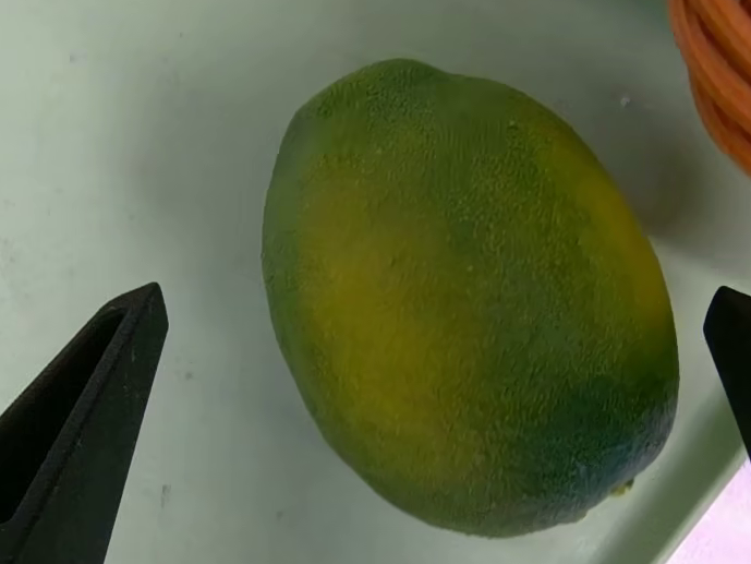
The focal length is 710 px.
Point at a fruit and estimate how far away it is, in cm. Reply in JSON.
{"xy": [464, 294], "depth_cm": 9.9}
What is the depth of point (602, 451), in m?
0.11
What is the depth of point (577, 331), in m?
0.10
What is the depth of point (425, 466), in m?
0.11
